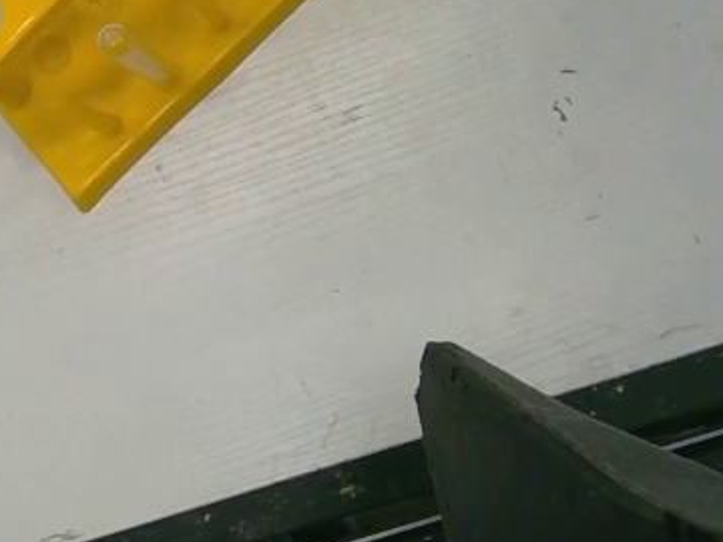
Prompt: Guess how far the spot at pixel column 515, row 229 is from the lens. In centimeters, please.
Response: It's about 37cm away.

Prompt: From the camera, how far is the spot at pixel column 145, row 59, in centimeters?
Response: The depth is 31cm.

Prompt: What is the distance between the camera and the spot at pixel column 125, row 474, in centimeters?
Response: Its depth is about 38cm.

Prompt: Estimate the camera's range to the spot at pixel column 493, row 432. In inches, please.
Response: Approximately 5in.

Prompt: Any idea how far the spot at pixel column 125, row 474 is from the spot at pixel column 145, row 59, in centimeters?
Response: 19cm

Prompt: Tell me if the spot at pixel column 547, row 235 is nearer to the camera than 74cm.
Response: Yep

